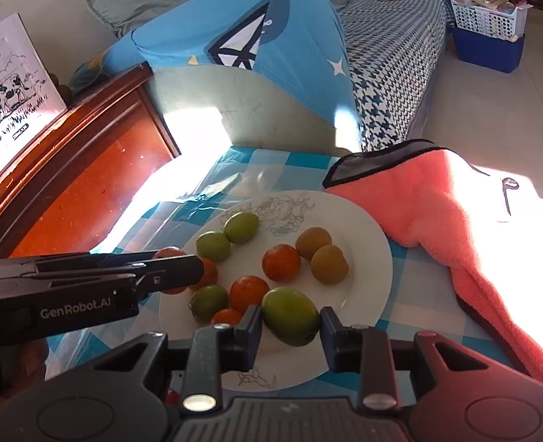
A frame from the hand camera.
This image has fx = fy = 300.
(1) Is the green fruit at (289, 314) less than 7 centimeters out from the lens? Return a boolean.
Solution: false
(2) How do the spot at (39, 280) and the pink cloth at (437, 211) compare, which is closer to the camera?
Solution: the spot at (39, 280)
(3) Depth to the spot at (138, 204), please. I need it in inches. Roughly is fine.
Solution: around 18 inches
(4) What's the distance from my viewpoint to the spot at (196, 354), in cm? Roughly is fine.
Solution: around 8 centimeters
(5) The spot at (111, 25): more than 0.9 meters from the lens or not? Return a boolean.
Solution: false
